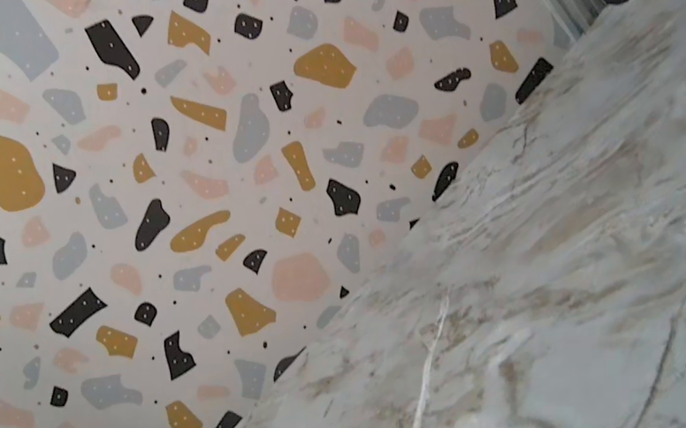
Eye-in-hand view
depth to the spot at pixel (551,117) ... 0.530m
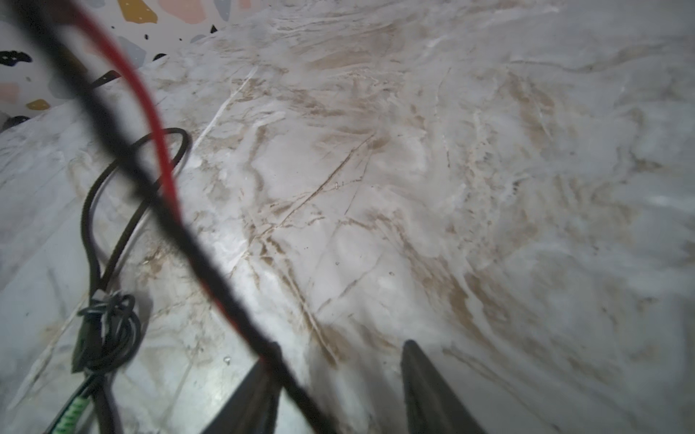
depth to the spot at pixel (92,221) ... 0.194m
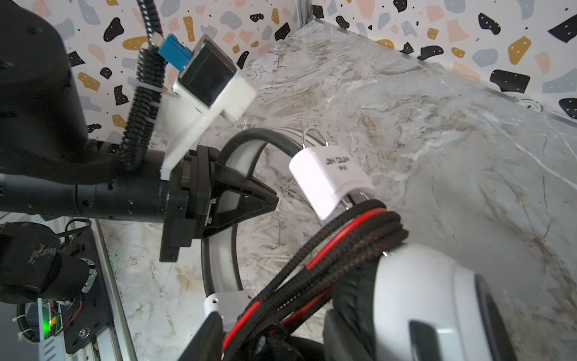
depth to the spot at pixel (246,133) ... 0.186m
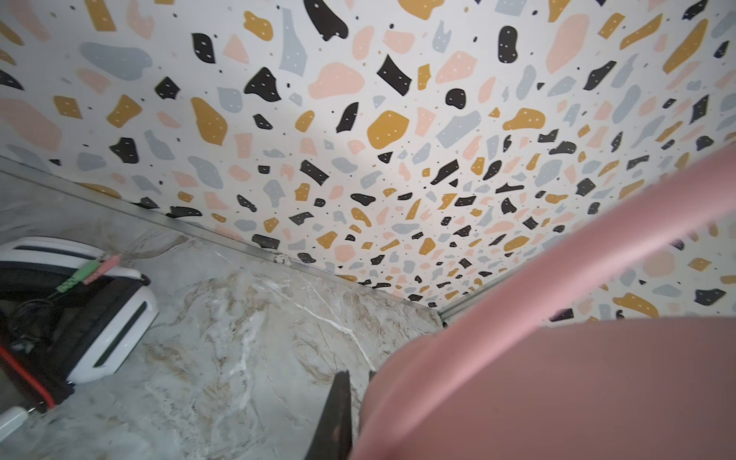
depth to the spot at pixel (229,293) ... 0.438m
